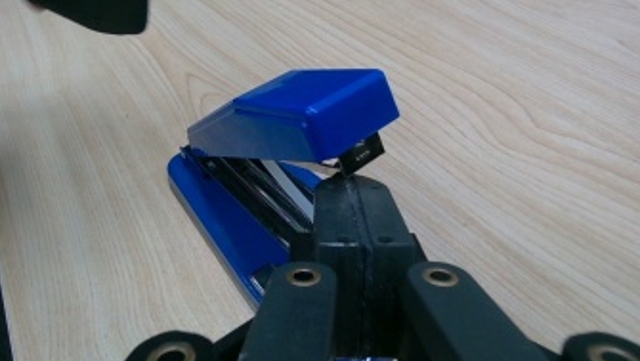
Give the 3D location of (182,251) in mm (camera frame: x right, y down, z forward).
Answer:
(-59, 30, 177)

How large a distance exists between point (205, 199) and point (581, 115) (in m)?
0.196

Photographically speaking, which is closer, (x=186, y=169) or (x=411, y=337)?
(x=411, y=337)

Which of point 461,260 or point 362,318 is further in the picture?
point 461,260

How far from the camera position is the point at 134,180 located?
20.9 cm

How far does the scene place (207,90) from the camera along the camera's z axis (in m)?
0.260

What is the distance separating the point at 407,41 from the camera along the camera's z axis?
11.17 inches

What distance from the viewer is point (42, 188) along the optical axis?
0.688 ft

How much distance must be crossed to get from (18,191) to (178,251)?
4.03 inches

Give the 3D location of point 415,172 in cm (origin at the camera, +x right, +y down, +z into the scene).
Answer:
(4.5, -0.4, 19.9)

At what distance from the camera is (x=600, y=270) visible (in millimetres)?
158

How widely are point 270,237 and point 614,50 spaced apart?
0.246 metres

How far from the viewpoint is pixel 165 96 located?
0.258 meters

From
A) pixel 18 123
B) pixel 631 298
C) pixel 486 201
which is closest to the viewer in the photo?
pixel 631 298

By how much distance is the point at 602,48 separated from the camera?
0.859 feet

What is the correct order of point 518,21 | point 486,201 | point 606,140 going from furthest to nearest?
point 518,21, point 606,140, point 486,201

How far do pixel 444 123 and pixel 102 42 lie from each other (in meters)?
0.260

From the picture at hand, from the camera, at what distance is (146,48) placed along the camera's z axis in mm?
302

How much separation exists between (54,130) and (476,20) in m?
0.288

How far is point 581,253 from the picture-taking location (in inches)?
6.45

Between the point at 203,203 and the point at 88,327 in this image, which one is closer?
the point at 88,327

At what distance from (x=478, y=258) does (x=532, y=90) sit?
123 millimetres

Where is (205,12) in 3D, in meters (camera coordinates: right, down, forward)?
(-0.094, -0.137, 0.337)
